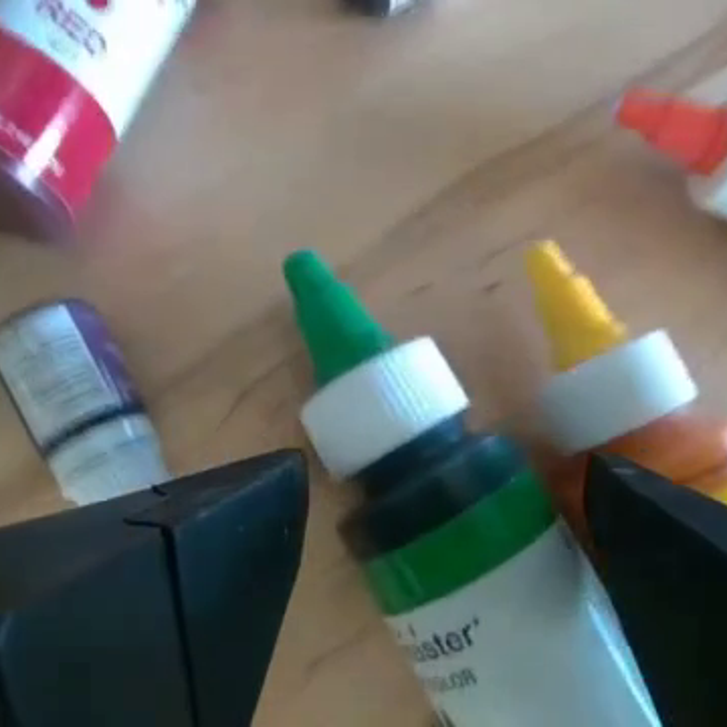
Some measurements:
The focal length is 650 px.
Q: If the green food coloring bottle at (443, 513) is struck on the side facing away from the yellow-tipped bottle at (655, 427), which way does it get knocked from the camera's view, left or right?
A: Right
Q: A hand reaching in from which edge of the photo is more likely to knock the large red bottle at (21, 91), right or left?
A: Left
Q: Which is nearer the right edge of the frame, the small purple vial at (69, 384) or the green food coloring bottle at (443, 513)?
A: The green food coloring bottle
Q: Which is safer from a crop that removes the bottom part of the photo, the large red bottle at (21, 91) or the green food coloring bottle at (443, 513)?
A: The large red bottle
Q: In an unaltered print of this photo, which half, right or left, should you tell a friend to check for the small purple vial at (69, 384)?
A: Left
